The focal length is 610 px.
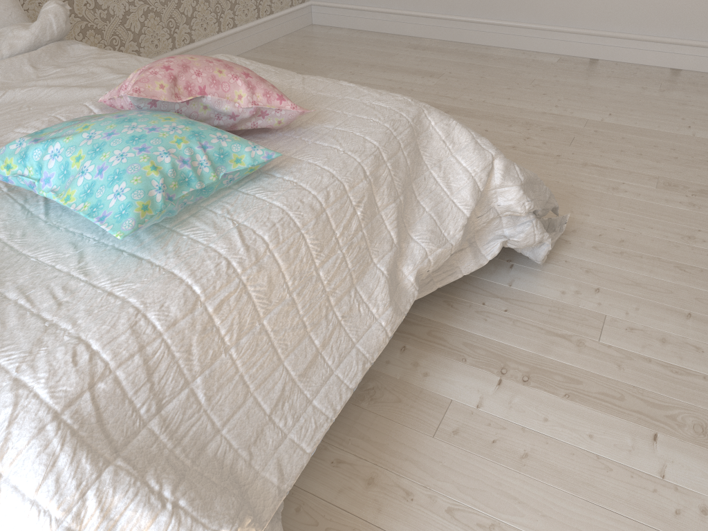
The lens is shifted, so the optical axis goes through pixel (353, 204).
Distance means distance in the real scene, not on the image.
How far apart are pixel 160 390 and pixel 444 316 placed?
902 mm

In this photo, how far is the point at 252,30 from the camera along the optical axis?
145 inches

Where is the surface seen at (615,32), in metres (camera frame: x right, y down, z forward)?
(1.44, -0.94, 3.36)

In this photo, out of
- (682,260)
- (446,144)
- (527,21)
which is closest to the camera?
(446,144)

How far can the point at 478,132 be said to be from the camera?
8.49ft

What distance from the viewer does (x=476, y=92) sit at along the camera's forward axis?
3.02 m

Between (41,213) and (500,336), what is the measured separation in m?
1.05

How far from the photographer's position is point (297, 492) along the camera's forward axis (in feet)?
3.75

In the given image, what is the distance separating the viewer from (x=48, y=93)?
163 centimetres

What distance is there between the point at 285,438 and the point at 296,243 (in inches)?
12.5

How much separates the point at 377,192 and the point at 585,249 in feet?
2.81

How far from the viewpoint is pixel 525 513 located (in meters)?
1.10

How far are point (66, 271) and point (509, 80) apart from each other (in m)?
2.68

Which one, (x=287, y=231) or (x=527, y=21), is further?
(x=527, y=21)

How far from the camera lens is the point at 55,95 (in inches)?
63.7

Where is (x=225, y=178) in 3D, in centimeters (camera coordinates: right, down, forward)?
(-23, -5, 110)

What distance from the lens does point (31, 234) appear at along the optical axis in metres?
1.00

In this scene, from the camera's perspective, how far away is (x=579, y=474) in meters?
1.17

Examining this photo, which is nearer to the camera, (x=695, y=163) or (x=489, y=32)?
(x=695, y=163)

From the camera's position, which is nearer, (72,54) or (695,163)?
(72,54)

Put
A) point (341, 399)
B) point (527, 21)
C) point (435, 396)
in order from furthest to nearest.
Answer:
point (527, 21) > point (435, 396) > point (341, 399)

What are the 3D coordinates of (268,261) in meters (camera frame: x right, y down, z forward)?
(-0.14, 0.09, 1.00)

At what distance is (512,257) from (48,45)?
61.4 inches
